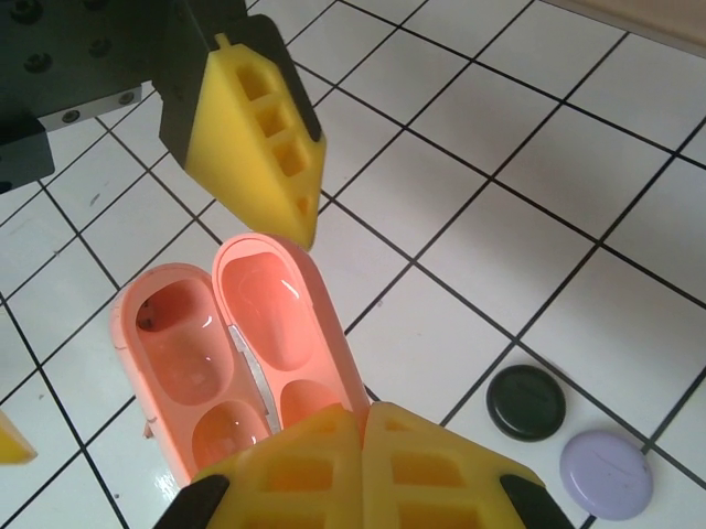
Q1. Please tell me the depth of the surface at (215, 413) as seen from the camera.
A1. Approximately 10.7 cm.

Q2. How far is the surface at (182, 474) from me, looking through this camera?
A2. Approximately 9.8 cm.

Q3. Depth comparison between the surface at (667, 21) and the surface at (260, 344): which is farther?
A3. The surface at (667, 21).

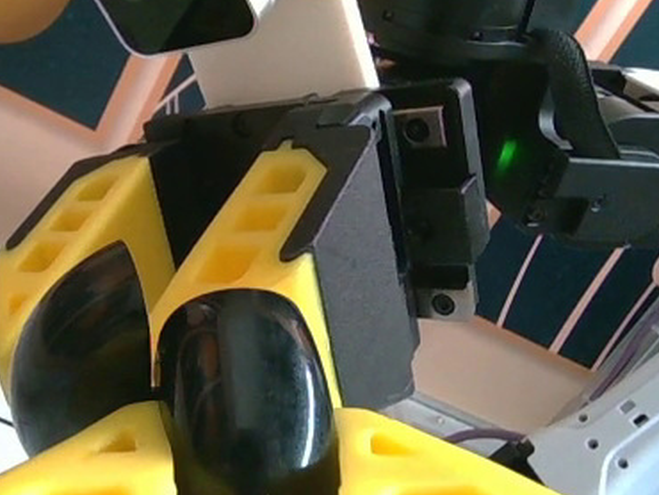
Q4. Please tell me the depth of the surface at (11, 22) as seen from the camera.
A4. Approximately 58.8 cm.

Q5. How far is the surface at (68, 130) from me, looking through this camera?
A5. Approximately 63.6 cm.

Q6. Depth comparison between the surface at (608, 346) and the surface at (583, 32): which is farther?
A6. The surface at (608, 346).

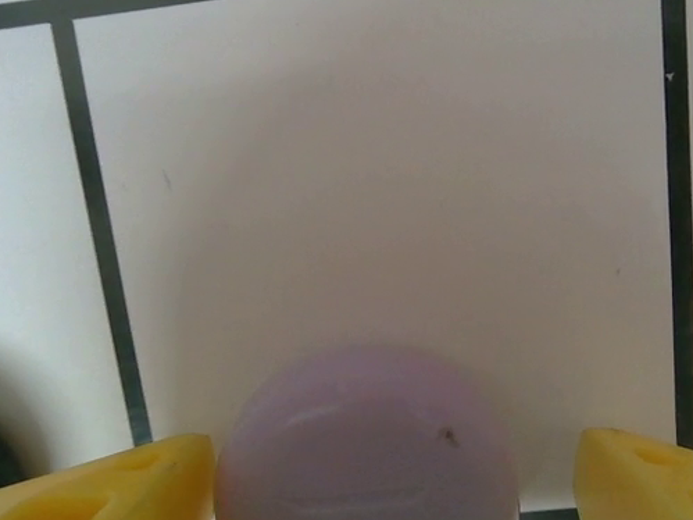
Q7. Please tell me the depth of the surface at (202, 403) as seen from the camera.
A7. Approximately 10.3 cm.

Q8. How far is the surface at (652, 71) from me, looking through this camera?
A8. Approximately 8.5 cm.

